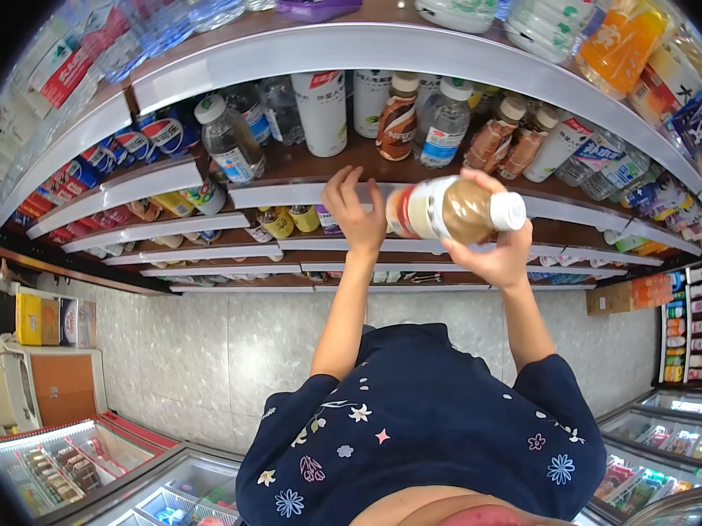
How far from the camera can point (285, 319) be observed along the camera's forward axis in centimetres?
153.5

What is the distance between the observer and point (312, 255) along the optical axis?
3.424 ft

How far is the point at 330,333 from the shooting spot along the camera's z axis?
0.404 meters

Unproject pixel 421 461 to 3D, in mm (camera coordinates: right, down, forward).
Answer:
(57, 167, 176)

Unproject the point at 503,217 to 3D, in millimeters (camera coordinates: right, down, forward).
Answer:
(115, -37, 179)

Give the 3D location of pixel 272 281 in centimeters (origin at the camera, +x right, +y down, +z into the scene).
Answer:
(-43.9, 10.1, 146.3)

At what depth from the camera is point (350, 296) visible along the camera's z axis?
409mm

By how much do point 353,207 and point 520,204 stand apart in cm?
22.2

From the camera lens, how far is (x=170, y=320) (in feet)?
5.286

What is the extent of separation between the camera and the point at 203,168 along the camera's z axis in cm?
33.9

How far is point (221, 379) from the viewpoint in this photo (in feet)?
4.951

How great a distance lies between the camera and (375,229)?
38.6 centimetres

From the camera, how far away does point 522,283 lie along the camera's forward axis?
0.835ft

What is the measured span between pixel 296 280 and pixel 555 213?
1.186 m

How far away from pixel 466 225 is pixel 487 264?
0.168ft

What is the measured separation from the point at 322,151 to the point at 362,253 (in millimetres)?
177
